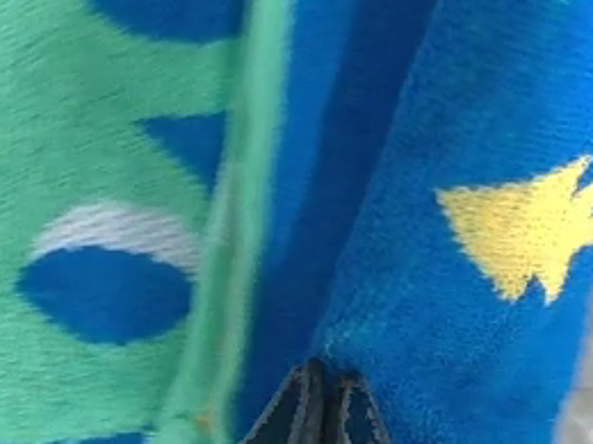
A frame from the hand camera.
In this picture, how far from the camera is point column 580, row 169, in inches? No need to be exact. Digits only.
5
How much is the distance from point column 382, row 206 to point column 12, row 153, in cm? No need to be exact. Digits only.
6
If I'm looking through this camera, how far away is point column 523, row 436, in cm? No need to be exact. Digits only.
16
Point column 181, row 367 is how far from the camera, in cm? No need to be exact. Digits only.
16
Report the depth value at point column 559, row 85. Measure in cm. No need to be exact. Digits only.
13
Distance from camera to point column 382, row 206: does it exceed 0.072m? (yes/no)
yes
